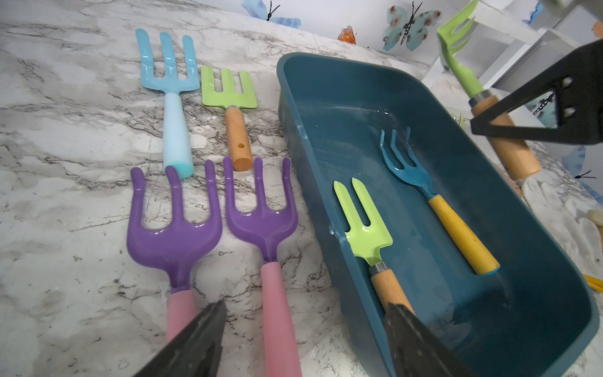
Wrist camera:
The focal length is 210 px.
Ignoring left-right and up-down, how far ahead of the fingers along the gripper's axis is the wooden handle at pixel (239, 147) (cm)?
16.0
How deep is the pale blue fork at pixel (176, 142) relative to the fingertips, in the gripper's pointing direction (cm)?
14.0
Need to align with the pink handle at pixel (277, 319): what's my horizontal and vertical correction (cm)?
2.0 to the left, 6.2 down
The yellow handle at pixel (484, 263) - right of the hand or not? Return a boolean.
true
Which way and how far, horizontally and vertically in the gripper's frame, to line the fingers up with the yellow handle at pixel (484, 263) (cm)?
20.0 to the right, 8.4 down
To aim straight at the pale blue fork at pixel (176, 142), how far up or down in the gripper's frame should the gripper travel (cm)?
3.6 up
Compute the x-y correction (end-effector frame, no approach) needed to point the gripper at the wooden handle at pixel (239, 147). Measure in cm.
6.9 to the left, 2.6 up
